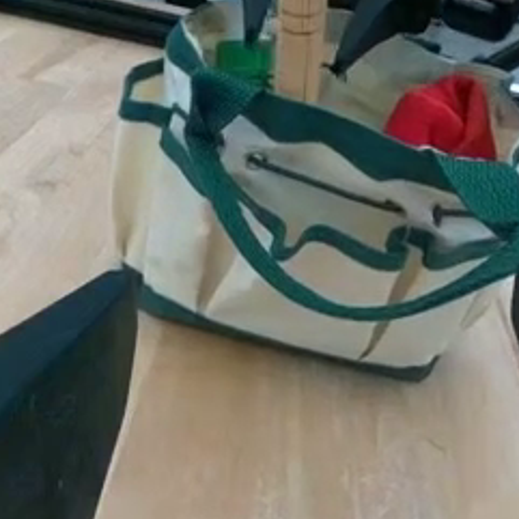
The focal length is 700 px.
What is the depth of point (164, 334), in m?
0.342
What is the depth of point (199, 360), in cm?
33.0
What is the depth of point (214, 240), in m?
0.279
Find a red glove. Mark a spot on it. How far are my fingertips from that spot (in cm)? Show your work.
Where the fingertips would meet: pixel (320, 289), depth ≈ 11.0 cm
Red glove: pixel (444, 115), depth ≈ 29.6 cm
Ahead = object depth − fingertip depth = 29.6 − 11.0 = 18.6 cm
Right of the fingertips ≈ 7.0 cm
Down from the fingertips ≈ -4.1 cm
Distance = √(ahead² + right² + down²) = √(18.6² + 7.0² + (-4.1)²) = 20.3 cm
